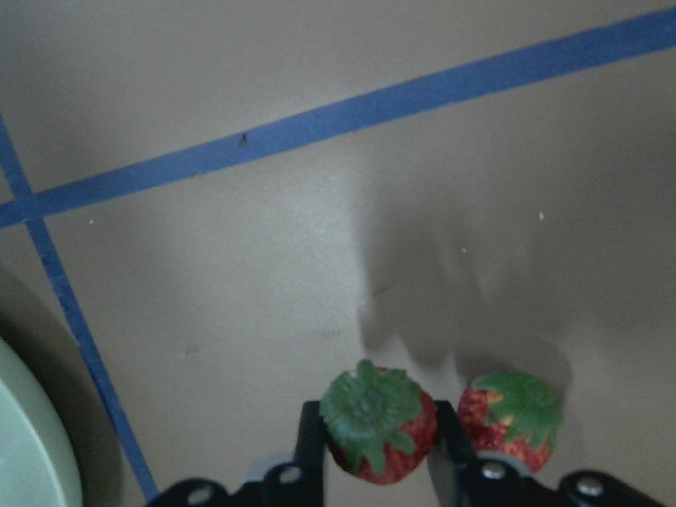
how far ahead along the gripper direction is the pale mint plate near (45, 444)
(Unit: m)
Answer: Roughly 0.033 m.
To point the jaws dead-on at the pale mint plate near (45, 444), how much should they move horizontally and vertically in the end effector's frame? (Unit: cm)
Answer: The gripper should go 13.1 cm left and 2.2 cm down.
